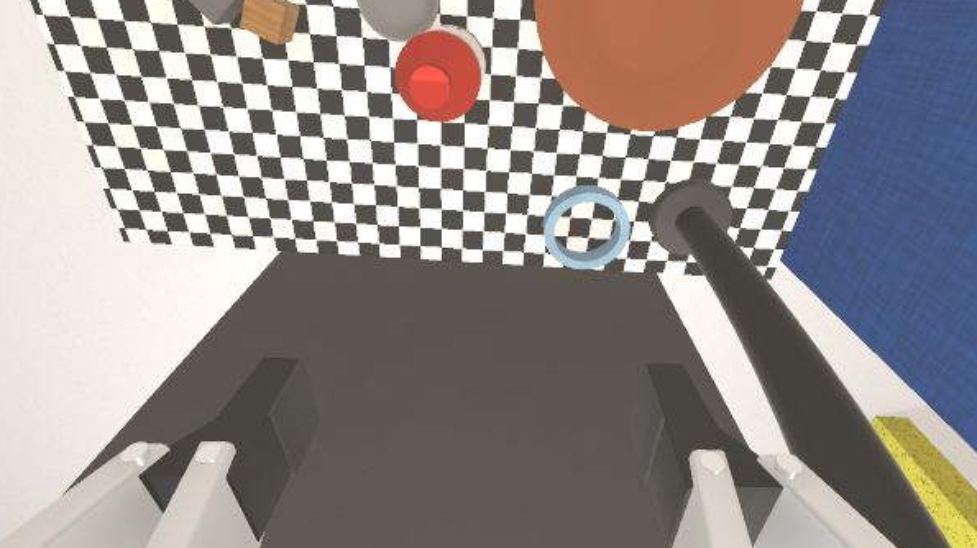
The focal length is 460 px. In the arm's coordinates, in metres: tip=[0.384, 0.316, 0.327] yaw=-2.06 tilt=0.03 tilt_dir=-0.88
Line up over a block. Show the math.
Block: at (270, 15)
Where the gripper would land: (499, 100)
Error right in the picture ≈ -0.204 m
Error up in the picture ≈ 0.079 m
Picture right, in the arm's axes = (cos(yaw), sin(yaw)) = (cos(-2.06), sin(-2.06)) = (-0.470, -0.883)
Picture up, in the arm's axes = (-sin(yaw), cos(yaw)) = (0.883, -0.470)
Move = error right × picture right + error up × picture up = -0.204 × (-0.470, -0.883) + 0.079 × (0.883, -0.470) = (0.166, 0.143) m
New position = tip + move = (0.384, 0.316) + (0.166, 0.143) = (0.550, 0.459) m
Distance to move = √(0.166² + 0.143²) = 0.219 m
Lined up to begin with (within 0.02 m)? 0.219 ≥ 0.02, so no
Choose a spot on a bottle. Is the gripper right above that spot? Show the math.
Bottle: at (440, 73)
Where the gripper would land: (499, 100)
Error right in the picture ≈ -0.039 m
Error up in the picture ≈ 0.046 m
Picture right, in the arm's axes = (cos(yaw), sin(yaw)) = (cos(-2.06), sin(-2.06)) = (-0.470, -0.883)
Picture up, in the arm's axes = (-sin(yaw), cos(yaw)) = (0.883, -0.470)
Move = error right × picture right + error up × picture up = -0.039 × (-0.470, -0.883) + 0.046 × (0.883, -0.470) = (0.059, 0.013) m
New position = tip + move = (0.384, 0.316) + (0.059, 0.013) = (0.443, 0.329) m
Distance to move = √(0.059² + 0.013²) = 0.060 m
Lined up (within 0.02 m)? 0.060 ≥ 0.02, so no
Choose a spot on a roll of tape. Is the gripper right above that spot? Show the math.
Roll of tape: at (600, 251)
Where the gripper would land: (499, 100)
Error right in the picture ≈ 0.120 m
Error up in the picture ≈ -0.174 m
Picture right, in the arm's axes = (cos(yaw), sin(yaw)) = (cos(-2.06), sin(-2.06)) = (-0.470, -0.883)
Picture up, in the arm's axes = (-sin(yaw), cos(yaw)) = (0.883, -0.470)
Move = error right × picture right + error up × picture up = 0.120 × (-0.470, -0.883) + (-0.174) × (0.883, -0.470) = (-0.210, -0.024) m
New position = tip + move = (0.384, 0.316) + (-0.210, -0.024) = (0.174, 0.292) m
Distance to move = √((-0.210)² + (-0.024)²) = 0.211 m
Lined up (within 0.02 m)? 0.211 ≥ 0.02, so no
